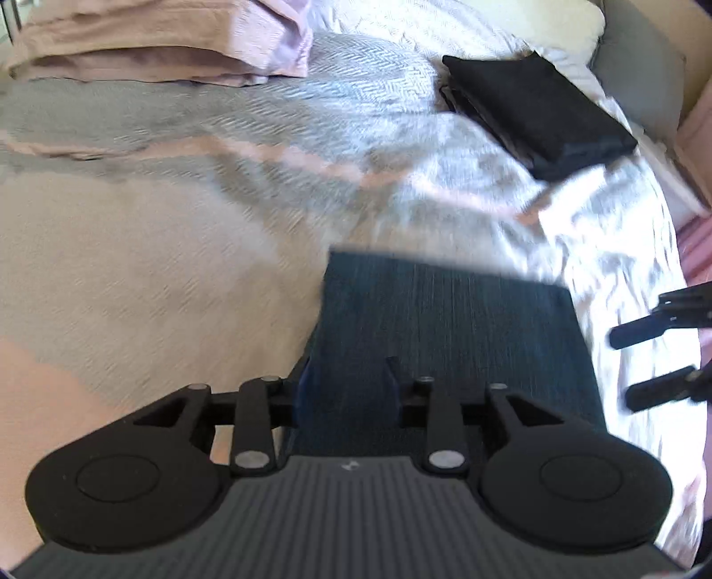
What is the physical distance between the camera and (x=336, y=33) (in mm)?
382

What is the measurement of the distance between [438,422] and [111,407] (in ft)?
0.824

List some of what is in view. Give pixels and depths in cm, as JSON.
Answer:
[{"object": "bed", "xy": [187, 187], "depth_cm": 28.5}, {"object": "folded black garment", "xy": [538, 111], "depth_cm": 37.2}]

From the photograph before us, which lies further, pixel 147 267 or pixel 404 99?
pixel 404 99

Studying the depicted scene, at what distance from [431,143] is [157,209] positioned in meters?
0.299

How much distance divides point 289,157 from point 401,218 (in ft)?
0.421

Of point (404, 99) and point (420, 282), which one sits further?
point (404, 99)

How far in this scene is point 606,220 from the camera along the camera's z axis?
327 millimetres

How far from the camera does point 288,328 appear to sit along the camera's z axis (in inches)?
9.71

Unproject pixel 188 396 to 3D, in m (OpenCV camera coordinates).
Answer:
(-0.050, 0.030, 0.087)

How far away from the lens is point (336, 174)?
0.309 m

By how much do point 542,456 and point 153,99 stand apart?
50.8 centimetres

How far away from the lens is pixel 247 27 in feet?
1.042

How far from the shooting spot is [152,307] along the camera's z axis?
23.7cm

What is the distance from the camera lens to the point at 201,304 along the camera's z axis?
0.800 ft

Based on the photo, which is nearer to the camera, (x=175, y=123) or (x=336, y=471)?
(x=336, y=471)

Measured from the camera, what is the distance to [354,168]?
0.314 meters

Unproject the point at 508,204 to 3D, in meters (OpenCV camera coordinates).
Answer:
(0.165, -0.099, 0.322)
